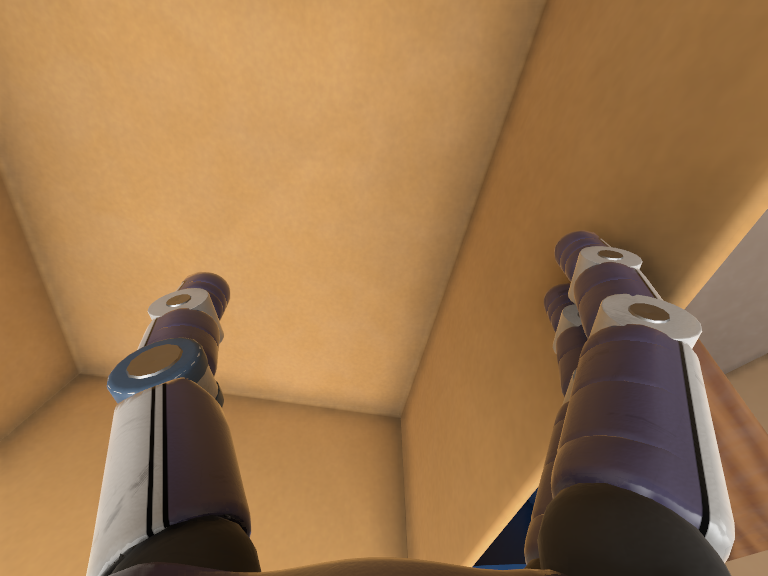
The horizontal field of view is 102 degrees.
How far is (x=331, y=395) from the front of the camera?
1.374 feet

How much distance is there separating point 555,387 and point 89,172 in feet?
1.30

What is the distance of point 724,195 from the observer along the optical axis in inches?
3.41

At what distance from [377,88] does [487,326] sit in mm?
203

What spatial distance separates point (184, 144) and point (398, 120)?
185 mm

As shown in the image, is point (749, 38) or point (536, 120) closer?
point (749, 38)

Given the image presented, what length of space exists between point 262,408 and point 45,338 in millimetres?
248

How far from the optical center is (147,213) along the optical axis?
0.29 metres

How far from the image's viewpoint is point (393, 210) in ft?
0.96

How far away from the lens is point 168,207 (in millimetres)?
292

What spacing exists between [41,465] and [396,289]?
39.3cm

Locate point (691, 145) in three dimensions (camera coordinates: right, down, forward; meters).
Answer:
(0.098, -0.045, 0.098)

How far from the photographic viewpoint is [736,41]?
91 mm

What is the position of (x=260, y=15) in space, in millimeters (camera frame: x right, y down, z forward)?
(-89, -197, 223)

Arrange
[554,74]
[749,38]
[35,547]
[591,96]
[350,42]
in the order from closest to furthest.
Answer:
[749,38], [591,96], [554,74], [350,42], [35,547]

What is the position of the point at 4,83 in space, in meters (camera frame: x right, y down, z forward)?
(-0.300, -0.162, 0.244)

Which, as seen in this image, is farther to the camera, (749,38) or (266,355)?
(266,355)

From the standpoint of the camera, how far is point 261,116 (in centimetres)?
25.5

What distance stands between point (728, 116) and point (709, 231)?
34 mm

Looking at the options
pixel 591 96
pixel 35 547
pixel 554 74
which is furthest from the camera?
pixel 35 547

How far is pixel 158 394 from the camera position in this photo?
67mm

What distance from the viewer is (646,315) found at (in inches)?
2.61

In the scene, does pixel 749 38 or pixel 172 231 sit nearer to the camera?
pixel 749 38
